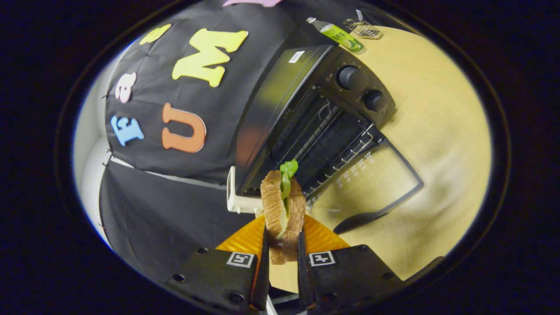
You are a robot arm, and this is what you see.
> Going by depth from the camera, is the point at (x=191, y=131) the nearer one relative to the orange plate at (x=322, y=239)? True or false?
False
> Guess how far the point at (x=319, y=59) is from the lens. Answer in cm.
Along the camera's viewing axis, the point at (x=319, y=59) is 11.8 cm out.
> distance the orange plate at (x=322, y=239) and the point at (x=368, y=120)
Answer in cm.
The 3D distance between the orange plate at (x=322, y=239) and the point at (x=368, y=120) comes to 21.4 cm.
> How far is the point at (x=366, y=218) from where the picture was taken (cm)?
The estimated depth of the point at (x=366, y=218) from the camera is 20.2 cm.
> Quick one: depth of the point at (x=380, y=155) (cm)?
The camera's distance to the point at (x=380, y=155) comes out to 21.4 cm.
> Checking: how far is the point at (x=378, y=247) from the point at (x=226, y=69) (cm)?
The distance from the point at (x=378, y=247) to the point at (x=226, y=69) is 82.0 cm.
